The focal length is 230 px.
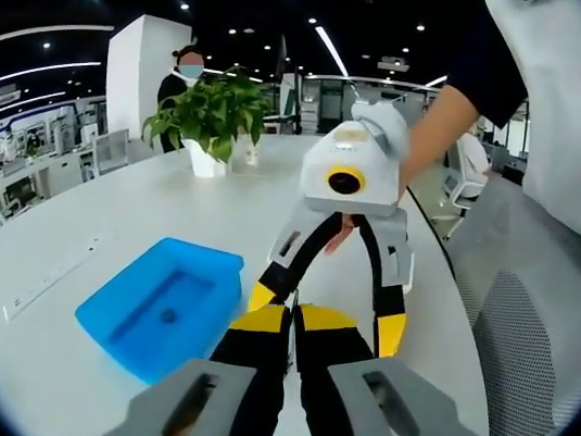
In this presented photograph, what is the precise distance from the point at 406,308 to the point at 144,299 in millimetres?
313

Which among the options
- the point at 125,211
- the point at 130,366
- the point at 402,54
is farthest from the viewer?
the point at 402,54

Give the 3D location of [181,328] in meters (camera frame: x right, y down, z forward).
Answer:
(-0.083, 0.087, 0.148)

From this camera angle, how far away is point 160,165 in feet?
2.822

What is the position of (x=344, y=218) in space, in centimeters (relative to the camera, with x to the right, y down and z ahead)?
(5.0, 0.0, 20.8)

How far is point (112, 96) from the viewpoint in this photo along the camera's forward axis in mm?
2265

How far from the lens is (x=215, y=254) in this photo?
0.817 feet

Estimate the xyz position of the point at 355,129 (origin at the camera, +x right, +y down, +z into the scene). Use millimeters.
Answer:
(46, -62, 150)

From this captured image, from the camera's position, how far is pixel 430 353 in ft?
0.562

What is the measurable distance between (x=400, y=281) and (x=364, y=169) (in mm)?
86

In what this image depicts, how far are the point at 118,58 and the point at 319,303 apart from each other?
385.2 cm

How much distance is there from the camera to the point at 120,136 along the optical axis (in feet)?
5.897

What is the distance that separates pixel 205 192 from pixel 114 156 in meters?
2.177

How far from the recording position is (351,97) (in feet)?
16.694

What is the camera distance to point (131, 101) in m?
2.208

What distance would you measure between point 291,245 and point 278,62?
6.258 ft

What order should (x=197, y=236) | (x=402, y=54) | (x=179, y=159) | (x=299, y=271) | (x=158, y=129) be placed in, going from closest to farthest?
(x=299, y=271) < (x=197, y=236) < (x=158, y=129) < (x=179, y=159) < (x=402, y=54)

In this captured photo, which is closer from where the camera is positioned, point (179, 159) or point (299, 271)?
point (299, 271)

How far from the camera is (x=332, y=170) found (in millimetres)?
147

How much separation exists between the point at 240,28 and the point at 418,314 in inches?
180.12

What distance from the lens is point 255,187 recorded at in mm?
606

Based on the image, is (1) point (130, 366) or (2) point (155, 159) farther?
(2) point (155, 159)

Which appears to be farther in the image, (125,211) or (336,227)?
(125,211)
